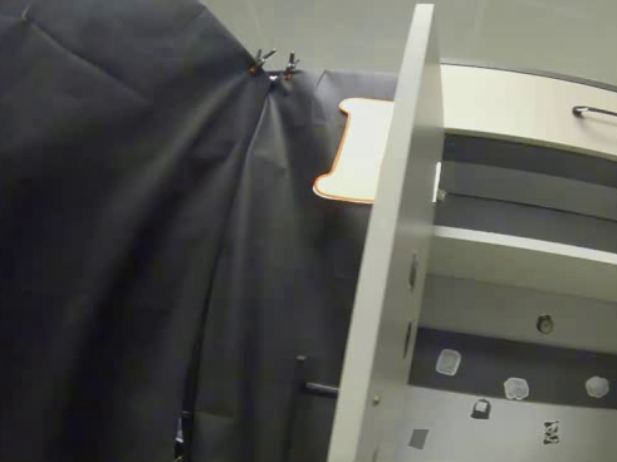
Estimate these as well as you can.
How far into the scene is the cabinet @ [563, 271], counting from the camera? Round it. 0.49 m.
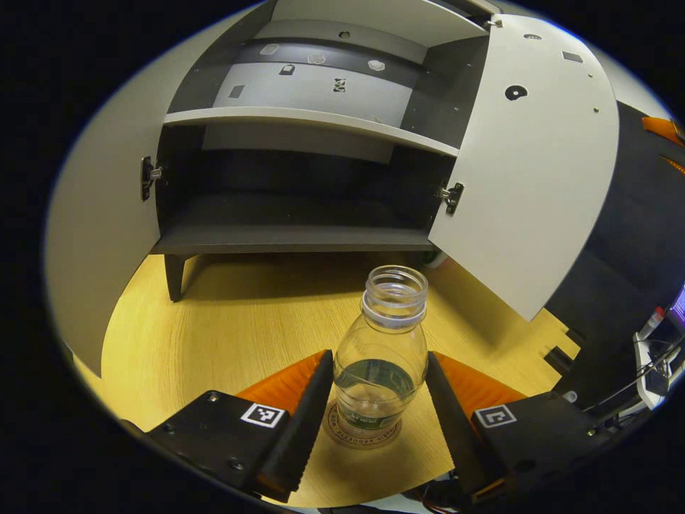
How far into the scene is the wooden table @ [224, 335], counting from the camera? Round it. 0.27 m.
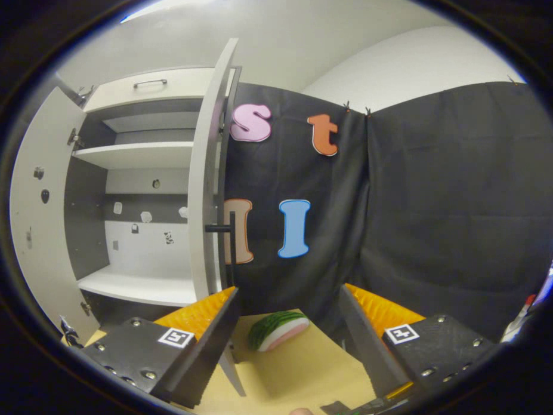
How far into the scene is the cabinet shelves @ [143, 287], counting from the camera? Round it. 0.46 m.
